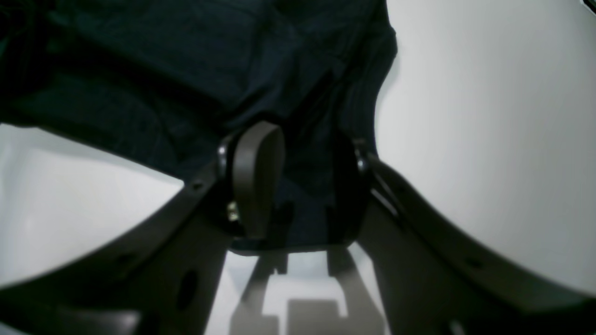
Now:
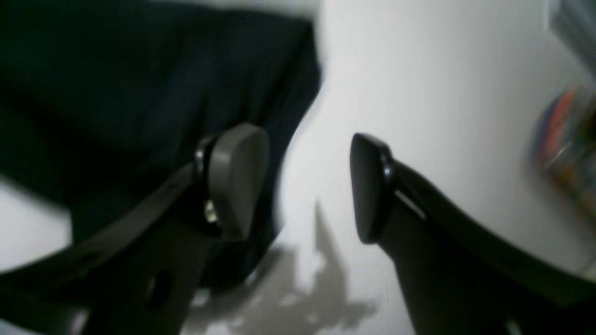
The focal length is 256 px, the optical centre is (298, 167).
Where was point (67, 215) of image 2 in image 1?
[181, 180]
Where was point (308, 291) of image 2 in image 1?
hidden
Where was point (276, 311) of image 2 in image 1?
hidden
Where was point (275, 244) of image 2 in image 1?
hidden
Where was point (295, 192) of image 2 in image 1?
[393, 151]
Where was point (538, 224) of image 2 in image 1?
out of view
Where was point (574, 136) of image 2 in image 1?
out of view
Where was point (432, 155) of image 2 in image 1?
[532, 107]
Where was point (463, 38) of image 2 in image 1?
out of view
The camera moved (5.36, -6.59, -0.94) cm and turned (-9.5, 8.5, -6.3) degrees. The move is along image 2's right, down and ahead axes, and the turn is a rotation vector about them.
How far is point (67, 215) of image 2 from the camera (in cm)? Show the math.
Same point in image 1: (181, 180)
Lens distortion: small
With the camera's turn undone = (181, 180) rotated by (9.5, -8.5, 6.3) degrees = (131, 120)
Parallax in y = 120 − 215 = -95 px
Pixels from centre = 120 − 167 = -47 px
Depth = (focal length × move down − pixels from centre × move ahead) / parallax = (256 × (-6.59) − (-47) × (-0.94)) / (-95) = (-1687.04 − 44.18) / (-95) = -1731.22 / (-95) = 18.2 cm
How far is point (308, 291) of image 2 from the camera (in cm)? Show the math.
Same point in image 1: hidden, so can't triangulate
Estimated depth ≈ 22.4 cm
